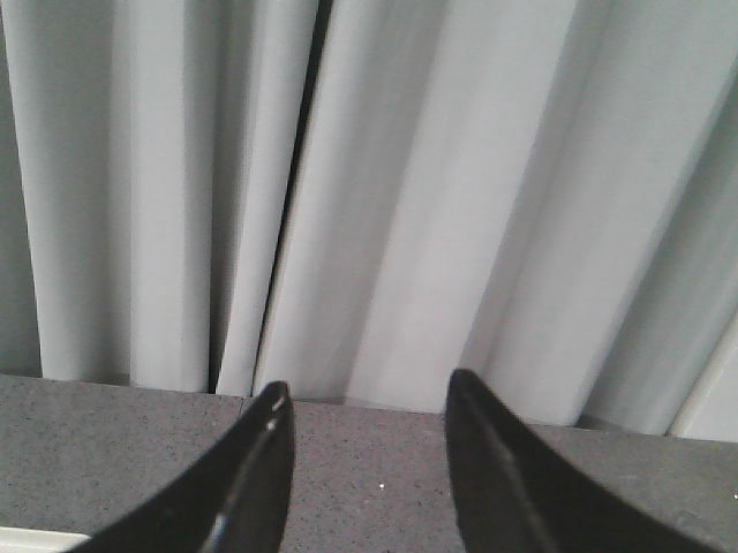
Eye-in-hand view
- In this picture, how far from the camera is the surface at x=255, y=127? No need to be exact. Write numbers in words.
- fifty-three centimetres
- Tell me how much more distant the surface at x=660, y=448 is than the surface at x=429, y=228. No need to be exact. Write numbers in words.
- eleven centimetres
- How far away from the viewer does the surface at x=664, y=19 sit? No need to be exact. Write numbers in words.
- fifty centimetres
- For this image, is the surface at x=172, y=350 less than 36 centimetres away from the camera? Answer yes or no.
- no
- Checking: how far is the surface at x=83, y=274 from my camera right now? No need to be exact. Write numbers in words.
- sixty-two centimetres
- the depth at the surface at x=547, y=528? No need to be exact. Write numbers in words.
- six centimetres
